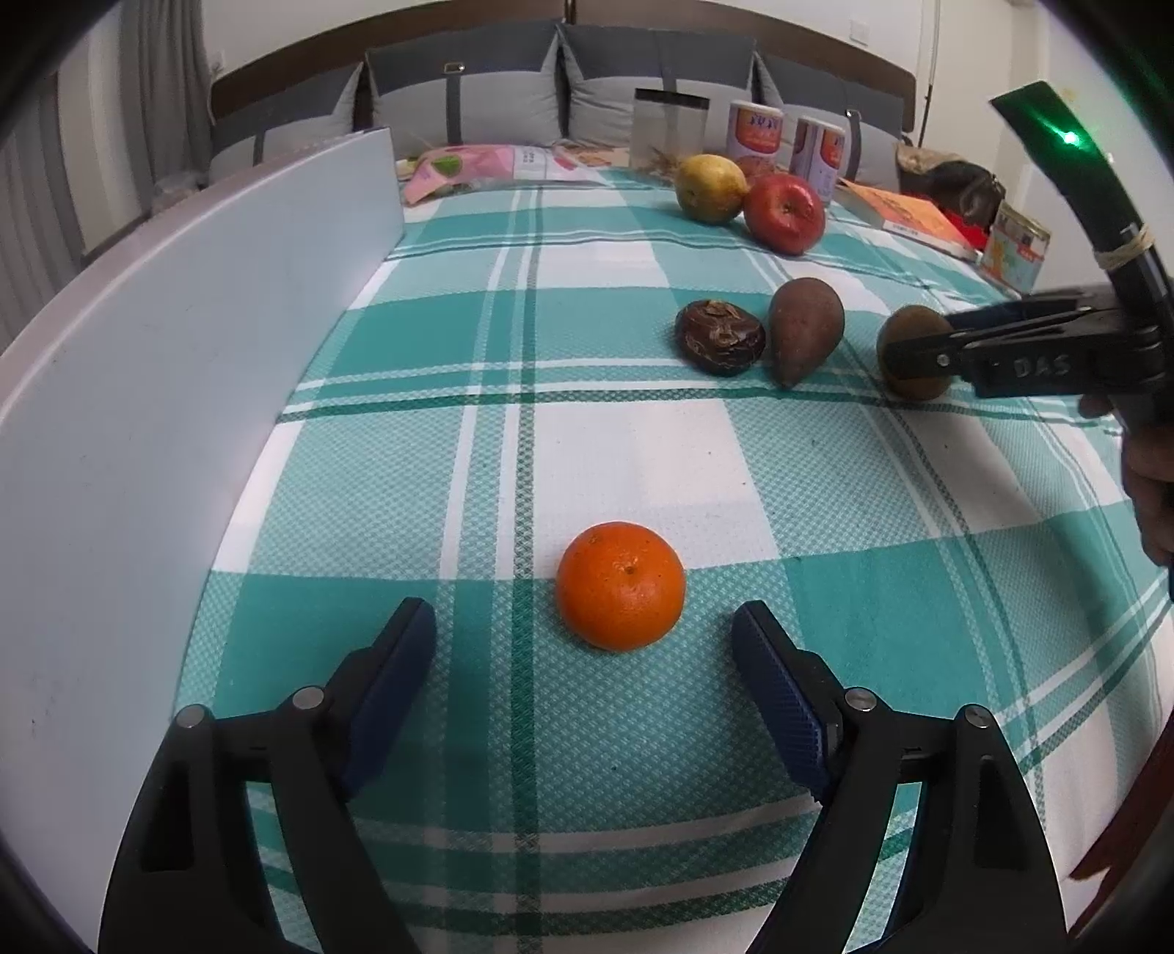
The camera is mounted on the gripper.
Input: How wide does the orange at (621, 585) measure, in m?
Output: 0.032 m
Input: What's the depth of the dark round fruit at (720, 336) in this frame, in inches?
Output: 7.1 in
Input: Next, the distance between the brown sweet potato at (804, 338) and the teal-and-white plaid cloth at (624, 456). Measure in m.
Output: 0.099 m
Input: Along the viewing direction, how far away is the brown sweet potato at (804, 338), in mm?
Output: 174 mm
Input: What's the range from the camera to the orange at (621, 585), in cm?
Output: 10.2 cm
